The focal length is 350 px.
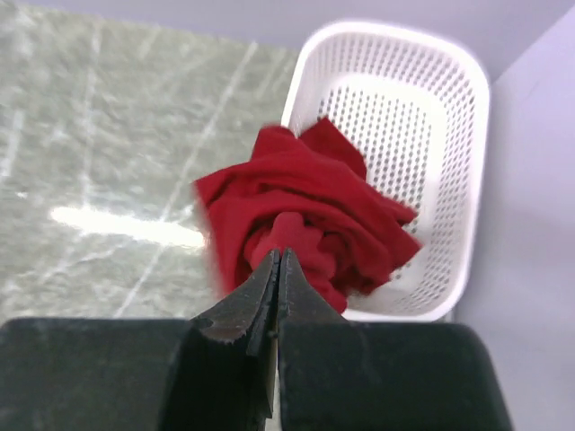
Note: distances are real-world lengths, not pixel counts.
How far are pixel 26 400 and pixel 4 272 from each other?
57.2cm

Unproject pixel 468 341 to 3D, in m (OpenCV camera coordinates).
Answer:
(0.016, 0.012, 0.033)

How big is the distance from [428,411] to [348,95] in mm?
519

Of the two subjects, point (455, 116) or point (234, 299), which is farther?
point (455, 116)

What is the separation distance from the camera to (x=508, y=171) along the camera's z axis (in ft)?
1.418

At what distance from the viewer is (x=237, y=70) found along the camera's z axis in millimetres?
523

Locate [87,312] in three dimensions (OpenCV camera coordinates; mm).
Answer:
(-272, 129, 460)

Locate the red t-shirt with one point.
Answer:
(305, 220)

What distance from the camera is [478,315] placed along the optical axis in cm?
44.3

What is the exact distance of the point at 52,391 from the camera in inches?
1.18

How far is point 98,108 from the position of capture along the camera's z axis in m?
0.509

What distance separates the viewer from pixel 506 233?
0.417 meters

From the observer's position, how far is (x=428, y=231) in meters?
0.473

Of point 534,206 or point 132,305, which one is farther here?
point 132,305

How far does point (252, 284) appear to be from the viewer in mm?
103

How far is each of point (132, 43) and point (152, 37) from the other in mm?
31

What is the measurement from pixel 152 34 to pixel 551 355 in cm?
64.0

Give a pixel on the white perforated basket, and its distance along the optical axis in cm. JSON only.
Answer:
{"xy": [422, 118], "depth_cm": 50.3}

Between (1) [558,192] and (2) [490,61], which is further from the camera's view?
(2) [490,61]
